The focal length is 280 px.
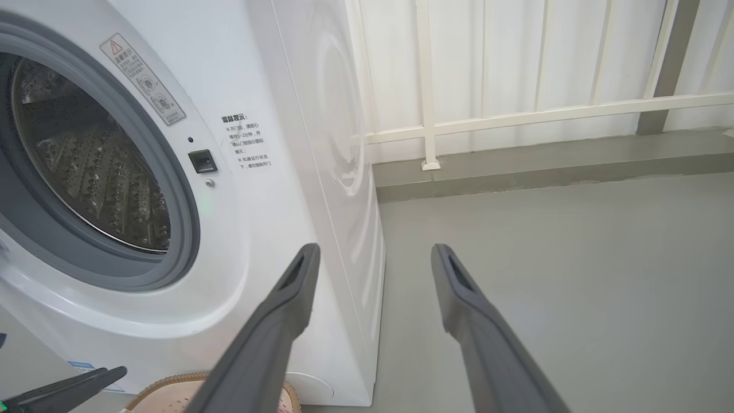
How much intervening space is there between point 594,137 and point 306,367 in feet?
4.741

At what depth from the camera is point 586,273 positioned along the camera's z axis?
68.6 cm

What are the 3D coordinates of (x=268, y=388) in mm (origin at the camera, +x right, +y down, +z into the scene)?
(-22, 36, 63)

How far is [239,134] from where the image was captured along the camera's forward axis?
9.58 inches

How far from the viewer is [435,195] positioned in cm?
114.2

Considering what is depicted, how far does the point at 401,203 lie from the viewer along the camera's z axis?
115.4 centimetres

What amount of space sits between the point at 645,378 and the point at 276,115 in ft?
2.304

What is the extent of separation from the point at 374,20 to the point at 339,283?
1.048 meters

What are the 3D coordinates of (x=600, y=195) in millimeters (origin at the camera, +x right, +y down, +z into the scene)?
(812, -114, 949)

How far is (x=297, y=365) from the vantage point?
1.403ft

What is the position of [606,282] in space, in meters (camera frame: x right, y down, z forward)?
(0.571, 0.127, 0.648)

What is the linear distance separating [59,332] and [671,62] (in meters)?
1.927

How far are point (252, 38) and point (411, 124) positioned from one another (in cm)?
105.6

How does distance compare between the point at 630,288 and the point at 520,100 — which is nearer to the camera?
the point at 630,288

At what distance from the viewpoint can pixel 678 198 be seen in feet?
2.818

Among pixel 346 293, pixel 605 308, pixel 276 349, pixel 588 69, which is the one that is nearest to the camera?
pixel 276 349

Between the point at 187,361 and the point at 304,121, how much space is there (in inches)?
17.19

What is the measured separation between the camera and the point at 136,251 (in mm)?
473

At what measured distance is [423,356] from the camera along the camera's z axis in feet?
1.905

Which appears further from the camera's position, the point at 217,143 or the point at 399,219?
the point at 399,219

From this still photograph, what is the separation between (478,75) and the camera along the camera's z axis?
1.071 meters

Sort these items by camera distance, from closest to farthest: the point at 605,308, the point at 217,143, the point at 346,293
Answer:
the point at 217,143
the point at 346,293
the point at 605,308

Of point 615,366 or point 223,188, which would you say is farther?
point 615,366
